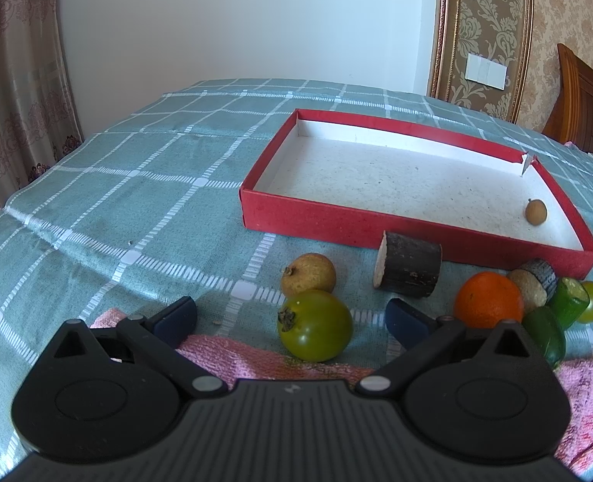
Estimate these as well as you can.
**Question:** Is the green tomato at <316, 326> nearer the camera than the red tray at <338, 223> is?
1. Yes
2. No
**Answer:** 1.

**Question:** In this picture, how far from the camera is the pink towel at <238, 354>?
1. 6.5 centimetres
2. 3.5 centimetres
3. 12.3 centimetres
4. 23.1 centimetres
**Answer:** 3.

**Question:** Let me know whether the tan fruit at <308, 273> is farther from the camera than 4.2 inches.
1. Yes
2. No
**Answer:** 1.

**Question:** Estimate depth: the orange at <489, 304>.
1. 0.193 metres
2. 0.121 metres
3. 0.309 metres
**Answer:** 2.

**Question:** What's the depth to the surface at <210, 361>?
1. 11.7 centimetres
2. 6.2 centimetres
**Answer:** 1.

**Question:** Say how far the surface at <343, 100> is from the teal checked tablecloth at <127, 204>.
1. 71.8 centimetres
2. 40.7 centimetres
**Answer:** 2.

